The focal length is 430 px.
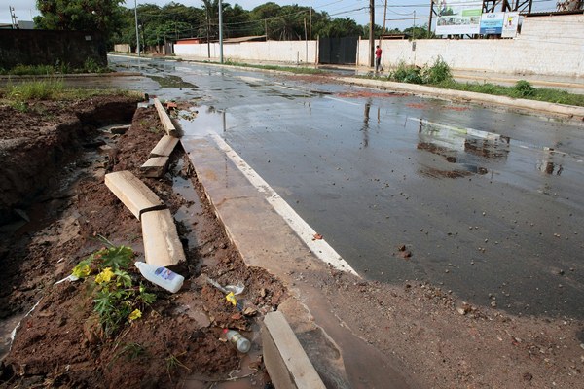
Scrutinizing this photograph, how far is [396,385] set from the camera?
2461mm

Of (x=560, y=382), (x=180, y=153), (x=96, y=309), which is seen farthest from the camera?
(x=180, y=153)

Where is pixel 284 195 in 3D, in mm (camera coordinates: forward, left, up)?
(5348, 92, -18)

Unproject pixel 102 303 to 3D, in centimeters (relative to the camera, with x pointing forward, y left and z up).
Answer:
(293, 130, -75)

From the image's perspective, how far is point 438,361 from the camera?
8.57ft

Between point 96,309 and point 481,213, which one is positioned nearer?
point 96,309

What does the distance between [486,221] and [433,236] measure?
0.80 m

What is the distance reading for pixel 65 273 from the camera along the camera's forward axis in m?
4.10

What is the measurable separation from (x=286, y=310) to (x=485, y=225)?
8.54 feet

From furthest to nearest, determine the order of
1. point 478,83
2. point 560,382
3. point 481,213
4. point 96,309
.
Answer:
point 478,83 > point 481,213 > point 96,309 > point 560,382

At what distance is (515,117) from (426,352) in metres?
11.3

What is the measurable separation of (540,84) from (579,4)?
758 centimetres

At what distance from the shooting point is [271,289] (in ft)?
11.1

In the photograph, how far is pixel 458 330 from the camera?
2.88 metres

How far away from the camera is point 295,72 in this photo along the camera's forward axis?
94.8 feet

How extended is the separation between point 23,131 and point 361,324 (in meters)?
7.56

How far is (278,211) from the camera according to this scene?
480 cm

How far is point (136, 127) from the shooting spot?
9.64 m

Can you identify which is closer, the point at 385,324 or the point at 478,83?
the point at 385,324

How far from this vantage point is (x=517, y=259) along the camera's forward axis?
3824mm

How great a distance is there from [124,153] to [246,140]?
2.29m

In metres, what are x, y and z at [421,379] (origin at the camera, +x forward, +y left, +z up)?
(2.49, -0.76, -1.08)
